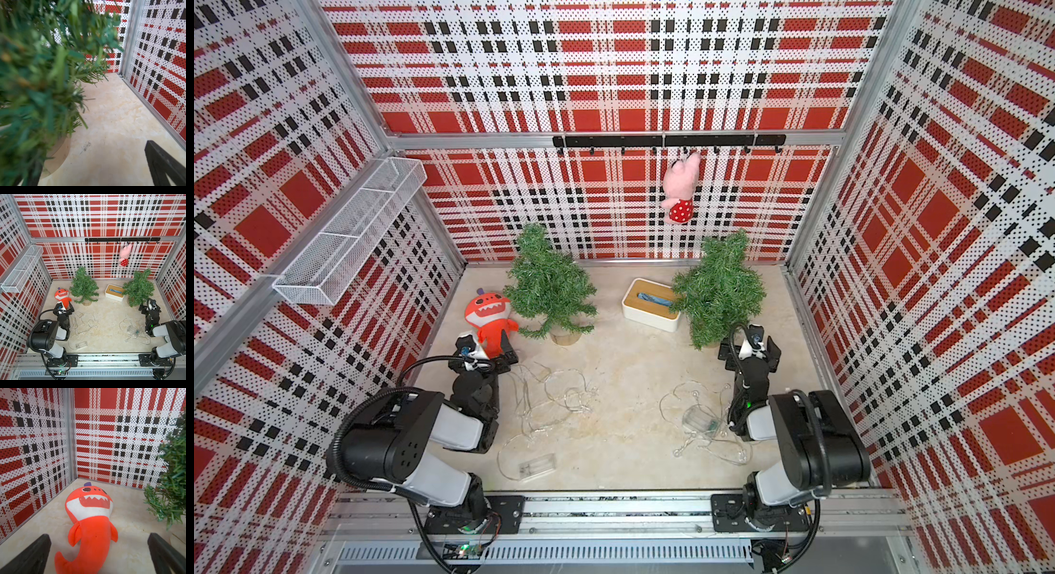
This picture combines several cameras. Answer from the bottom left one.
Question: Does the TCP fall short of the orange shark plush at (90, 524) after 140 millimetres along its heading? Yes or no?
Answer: no

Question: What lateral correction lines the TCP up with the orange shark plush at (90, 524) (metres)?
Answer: left by 0.017 metres

